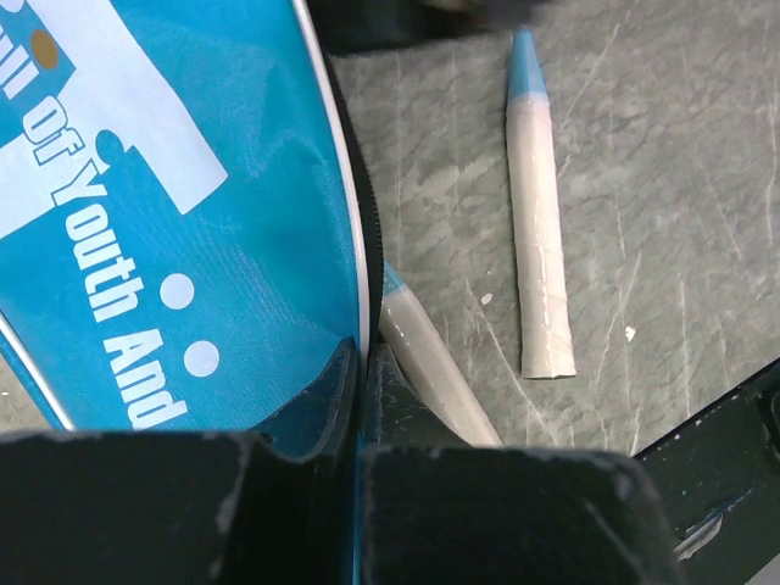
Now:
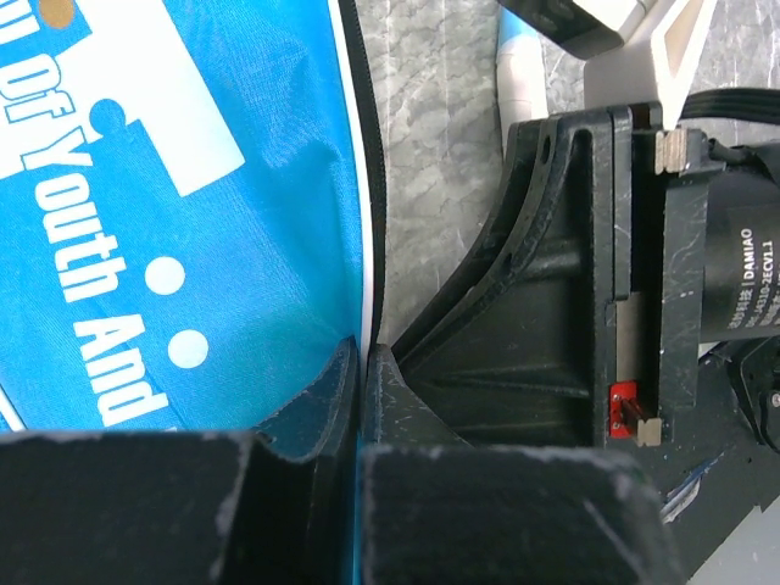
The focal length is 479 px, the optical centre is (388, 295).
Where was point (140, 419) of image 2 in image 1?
hidden
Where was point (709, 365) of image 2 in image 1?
[737, 400]
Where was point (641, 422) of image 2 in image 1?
moved
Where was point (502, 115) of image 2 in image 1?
[511, 167]
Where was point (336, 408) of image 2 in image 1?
on the gripper
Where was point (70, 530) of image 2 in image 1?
on the gripper
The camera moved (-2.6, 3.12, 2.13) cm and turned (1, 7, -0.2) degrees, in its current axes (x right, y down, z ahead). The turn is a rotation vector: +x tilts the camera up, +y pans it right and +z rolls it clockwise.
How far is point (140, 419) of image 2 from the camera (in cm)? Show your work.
In image 1: hidden, so can't triangulate
Depth by eye ~ 16.0 cm
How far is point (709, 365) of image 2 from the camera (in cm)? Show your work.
In image 1: (737, 400)
Lens distortion: small
With the camera's turn undone = (737, 400) rotated by (-1, -7, 0.2) degrees = (655, 402)
Shift in x = 655 - 709 = -54 px
Pixels from centre = 655 - 388 = 267 px
Depth = (focal length * move right - pixels from centre * move ahead) / shift = (479 * (-2.6) - 267 * 2.13) / (-54) = (-1245.4 - 568.71) / (-54) = -1814.11 / (-54) = 33.6 cm
